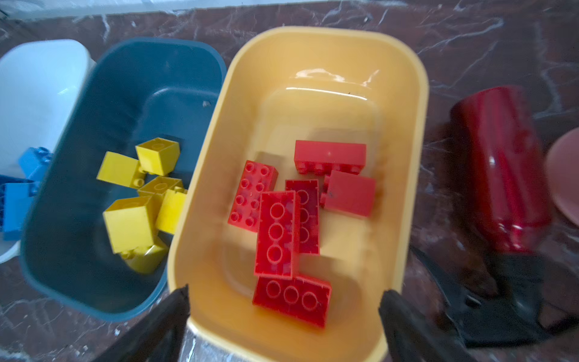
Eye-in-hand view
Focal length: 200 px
From this vantage point, how far off is the dark red cylinder near column 502, row 169, in cm?
I'd estimate 15.9 cm.

What's the distance from my viewpoint to the spot at column 247, row 78, in cm?
The spot at column 247, row 78 sits about 20.0 cm away.

What is the true 3D distance from the dark red cylinder near column 502, row 169 to the spot at column 522, row 176, in cm?
1.2 cm or so.

Find the distance between the spot at column 96, row 267 and the camera. Measure in cm.
21.1 cm.

